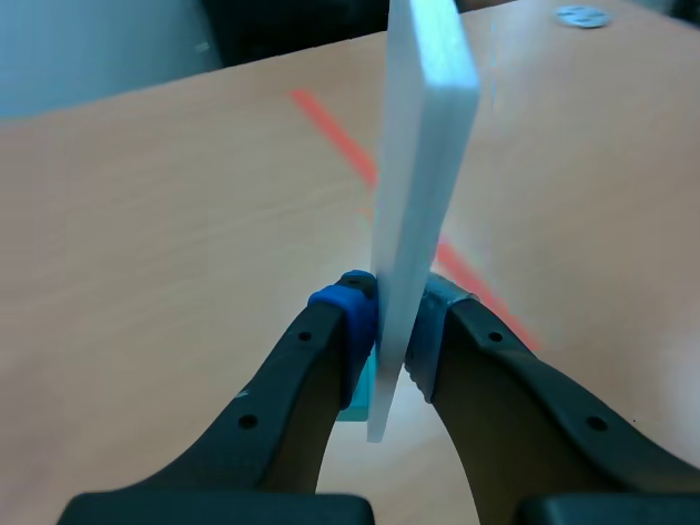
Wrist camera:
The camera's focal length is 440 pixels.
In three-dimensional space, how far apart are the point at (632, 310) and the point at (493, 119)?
23.5 centimeters
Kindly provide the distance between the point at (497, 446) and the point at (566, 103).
47.6 centimeters
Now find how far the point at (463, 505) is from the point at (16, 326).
32.2 centimeters
